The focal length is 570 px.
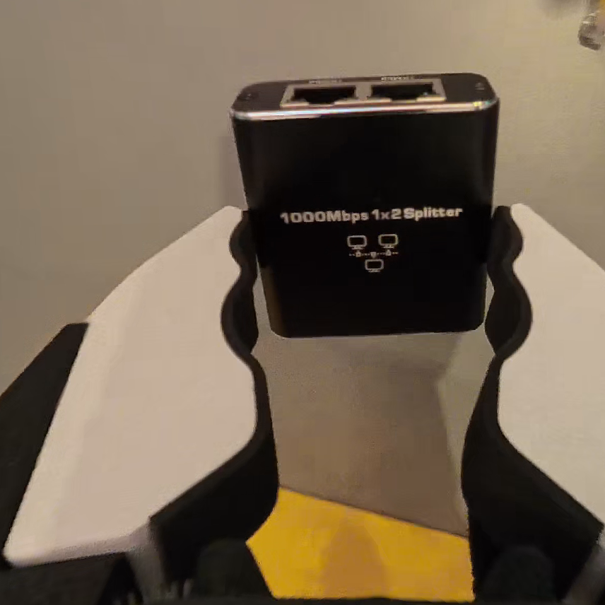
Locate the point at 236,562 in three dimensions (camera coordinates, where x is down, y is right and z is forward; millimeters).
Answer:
(26, -6, 63)

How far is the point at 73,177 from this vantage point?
24.3cm

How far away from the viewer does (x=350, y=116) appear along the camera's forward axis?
10.8 cm

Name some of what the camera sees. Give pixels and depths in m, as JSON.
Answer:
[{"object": "small black switch box", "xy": [366, 202], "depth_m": 0.117}]

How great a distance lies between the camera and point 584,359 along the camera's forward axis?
0.266ft

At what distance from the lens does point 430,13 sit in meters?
0.191

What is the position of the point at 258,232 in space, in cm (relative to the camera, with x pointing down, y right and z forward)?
(-1.6, -0.8, 12.5)

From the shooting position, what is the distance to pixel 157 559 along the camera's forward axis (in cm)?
6.9

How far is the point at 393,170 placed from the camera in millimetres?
113

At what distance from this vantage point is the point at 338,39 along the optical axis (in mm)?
201

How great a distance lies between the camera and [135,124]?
0.754 feet
